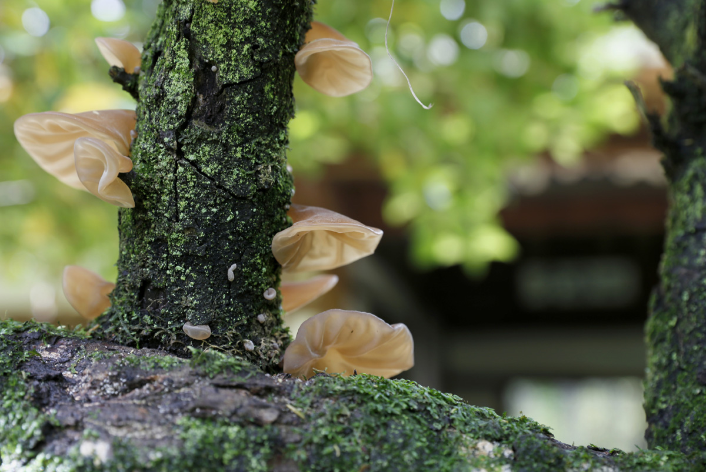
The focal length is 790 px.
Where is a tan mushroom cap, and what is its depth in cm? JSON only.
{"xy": [350, 345], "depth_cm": 30.1}
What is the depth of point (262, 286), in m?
0.30
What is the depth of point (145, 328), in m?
0.29
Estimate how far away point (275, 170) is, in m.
0.30
